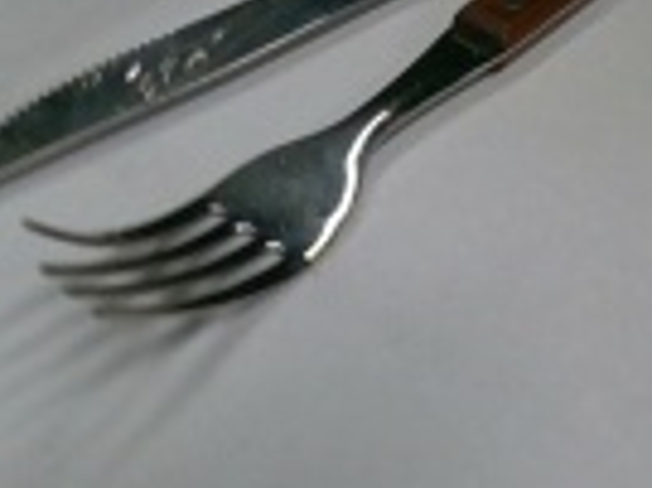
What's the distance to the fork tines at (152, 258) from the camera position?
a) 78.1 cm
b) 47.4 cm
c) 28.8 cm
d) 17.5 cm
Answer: d)
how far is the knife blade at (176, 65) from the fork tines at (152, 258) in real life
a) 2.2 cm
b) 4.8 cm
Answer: b)
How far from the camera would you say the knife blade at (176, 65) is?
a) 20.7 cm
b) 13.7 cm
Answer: a)
